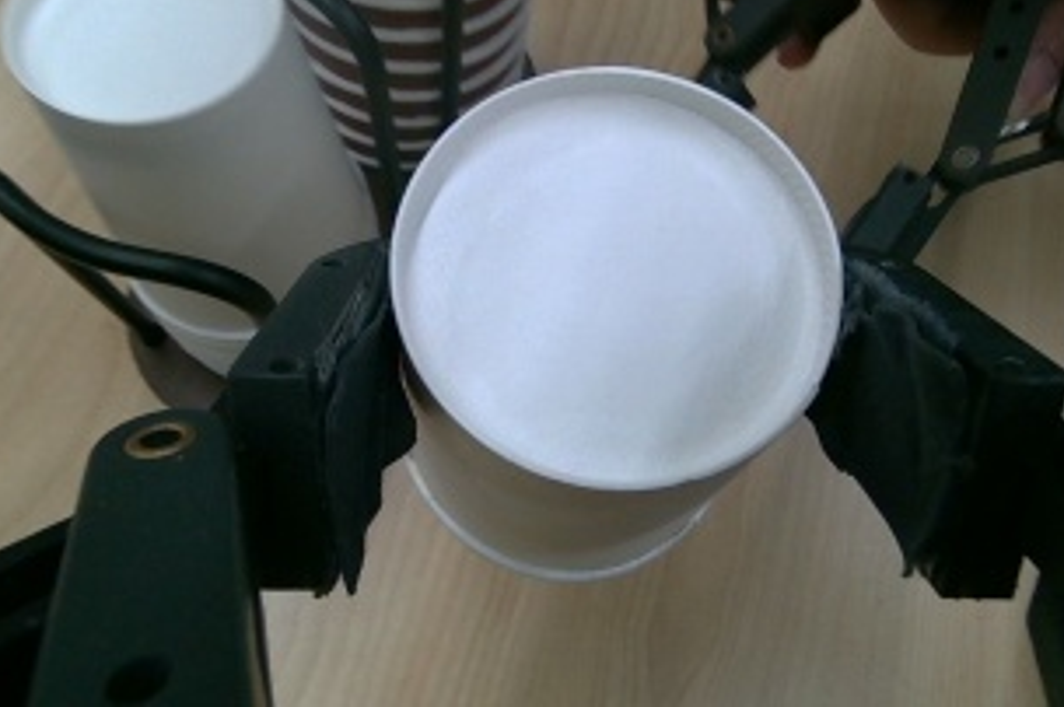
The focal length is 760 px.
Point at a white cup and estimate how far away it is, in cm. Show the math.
Pixel: (610, 302)
Edges: (434, 152), (743, 462)
Apparent size = sqrt((743 - 434)^2 + (462 - 152)^2) = 438 px
Real size: about 5.1 cm
Depth = focal length * real size / apparent size = 760 * 5.1 / 438 = 8.8 cm
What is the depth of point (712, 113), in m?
0.10
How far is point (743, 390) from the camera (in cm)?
8.6
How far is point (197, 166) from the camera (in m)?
0.16
